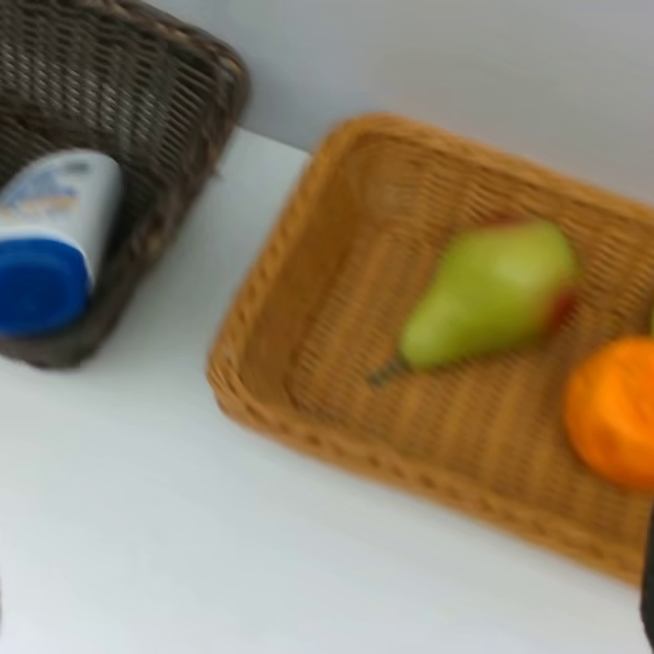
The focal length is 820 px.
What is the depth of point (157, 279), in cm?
46.4
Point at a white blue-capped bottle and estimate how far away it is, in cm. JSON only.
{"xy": [41, 244], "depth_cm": 33.8}
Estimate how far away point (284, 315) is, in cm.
41.2
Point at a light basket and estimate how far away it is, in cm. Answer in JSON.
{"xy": [273, 301], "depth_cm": 39.4}
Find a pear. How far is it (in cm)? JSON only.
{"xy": [489, 292], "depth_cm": 39.1}
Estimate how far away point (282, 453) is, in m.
0.426
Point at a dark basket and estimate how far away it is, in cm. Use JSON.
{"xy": [191, 111], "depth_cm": 42.8}
